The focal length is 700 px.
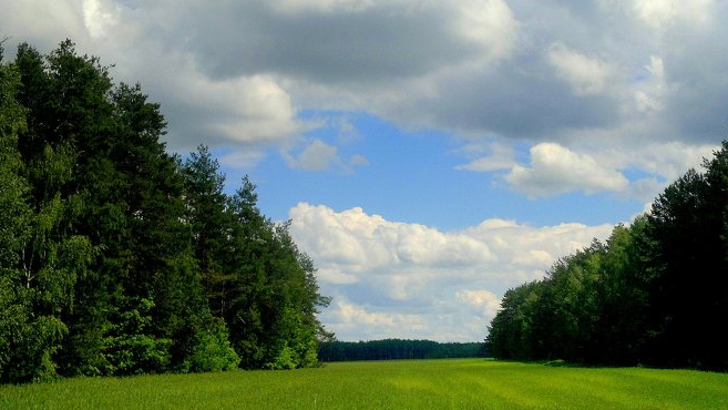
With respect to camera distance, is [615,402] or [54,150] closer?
[615,402]

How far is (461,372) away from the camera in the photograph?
55447 millimetres

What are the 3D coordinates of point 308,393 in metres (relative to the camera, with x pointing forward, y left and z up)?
(28.24, 2.19, -7.64)

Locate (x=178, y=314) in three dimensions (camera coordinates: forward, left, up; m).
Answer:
(51.76, 13.23, -7.96)

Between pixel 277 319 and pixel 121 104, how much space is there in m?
27.6

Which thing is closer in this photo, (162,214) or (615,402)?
(615,402)

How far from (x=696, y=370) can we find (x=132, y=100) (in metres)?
44.5

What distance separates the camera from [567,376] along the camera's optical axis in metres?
42.3

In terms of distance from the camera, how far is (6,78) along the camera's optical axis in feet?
111

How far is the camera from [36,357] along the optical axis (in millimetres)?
35009

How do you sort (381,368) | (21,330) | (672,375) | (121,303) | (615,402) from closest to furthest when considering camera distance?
1. (615,402)
2. (21,330)
3. (672,375)
4. (121,303)
5. (381,368)

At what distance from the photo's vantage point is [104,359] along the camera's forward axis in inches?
1760

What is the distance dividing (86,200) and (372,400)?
24607 millimetres

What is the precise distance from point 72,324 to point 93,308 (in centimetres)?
136

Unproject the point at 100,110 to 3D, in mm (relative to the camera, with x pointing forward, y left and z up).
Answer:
(44341, 15728, 5611)

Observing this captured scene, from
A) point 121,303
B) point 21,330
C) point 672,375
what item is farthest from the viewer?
point 121,303

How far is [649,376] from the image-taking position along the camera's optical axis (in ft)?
129

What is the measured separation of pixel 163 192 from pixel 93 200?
10.6 metres

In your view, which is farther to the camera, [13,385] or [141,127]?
[141,127]

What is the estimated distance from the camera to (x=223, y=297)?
6363cm

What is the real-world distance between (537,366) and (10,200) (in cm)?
5333

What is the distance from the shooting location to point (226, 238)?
63201mm

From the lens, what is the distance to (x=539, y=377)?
42220mm
